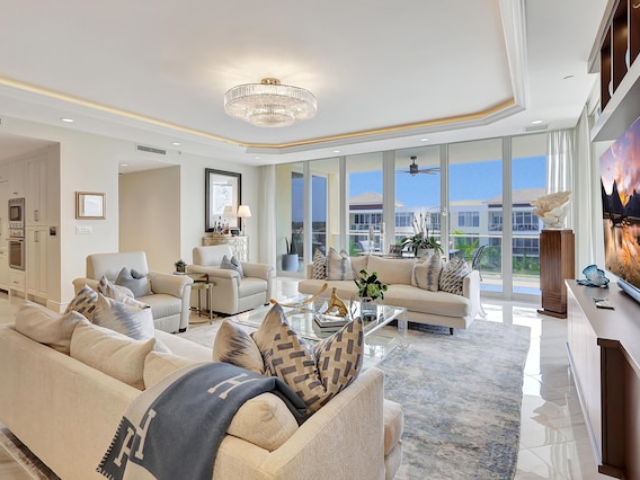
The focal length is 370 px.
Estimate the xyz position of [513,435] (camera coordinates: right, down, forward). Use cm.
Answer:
(111, 112, 214)

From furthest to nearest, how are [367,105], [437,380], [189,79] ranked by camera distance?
[367,105] > [189,79] > [437,380]

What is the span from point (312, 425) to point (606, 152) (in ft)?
9.16

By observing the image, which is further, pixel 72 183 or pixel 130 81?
pixel 72 183

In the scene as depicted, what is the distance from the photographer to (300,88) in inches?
146

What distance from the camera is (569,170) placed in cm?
529

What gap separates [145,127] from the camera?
203 inches

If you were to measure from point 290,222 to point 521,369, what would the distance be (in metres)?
6.05

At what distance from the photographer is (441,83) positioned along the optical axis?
3.96 m

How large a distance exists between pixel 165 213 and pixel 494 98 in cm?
581

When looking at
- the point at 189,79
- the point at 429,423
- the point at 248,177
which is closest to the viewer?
the point at 429,423

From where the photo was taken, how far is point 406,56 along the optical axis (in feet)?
10.9

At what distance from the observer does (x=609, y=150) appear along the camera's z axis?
255 centimetres

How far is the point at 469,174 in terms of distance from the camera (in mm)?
6314

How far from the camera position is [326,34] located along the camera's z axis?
2.90 m

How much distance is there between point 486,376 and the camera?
9.61ft

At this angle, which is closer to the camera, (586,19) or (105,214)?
(586,19)

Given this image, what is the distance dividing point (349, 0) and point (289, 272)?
644cm

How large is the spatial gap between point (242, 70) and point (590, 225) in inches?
172

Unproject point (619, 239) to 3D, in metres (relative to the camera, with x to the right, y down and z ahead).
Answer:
(1.90, 0.00, 2.38)

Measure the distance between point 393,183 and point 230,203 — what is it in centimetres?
338

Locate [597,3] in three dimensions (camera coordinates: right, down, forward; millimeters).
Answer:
(1793, -1526, 2423)

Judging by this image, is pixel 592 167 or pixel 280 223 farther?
pixel 280 223
